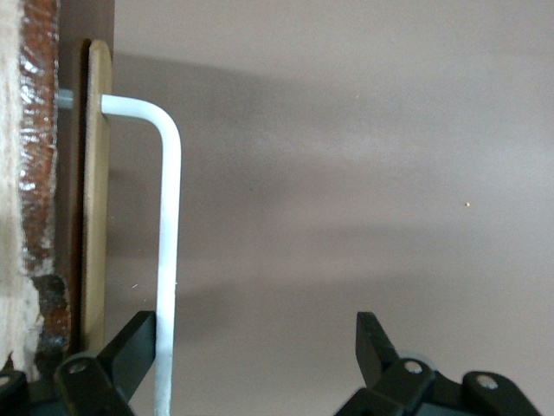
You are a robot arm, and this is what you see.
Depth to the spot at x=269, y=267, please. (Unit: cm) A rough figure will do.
31 centimeters.

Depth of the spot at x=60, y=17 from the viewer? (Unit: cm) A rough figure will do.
11 centimeters.

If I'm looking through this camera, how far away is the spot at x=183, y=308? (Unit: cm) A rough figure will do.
29 centimeters.

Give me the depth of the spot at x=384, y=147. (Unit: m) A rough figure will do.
0.34 meters.

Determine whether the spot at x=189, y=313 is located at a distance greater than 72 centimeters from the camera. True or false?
False.

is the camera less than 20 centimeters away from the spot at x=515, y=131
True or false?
False.

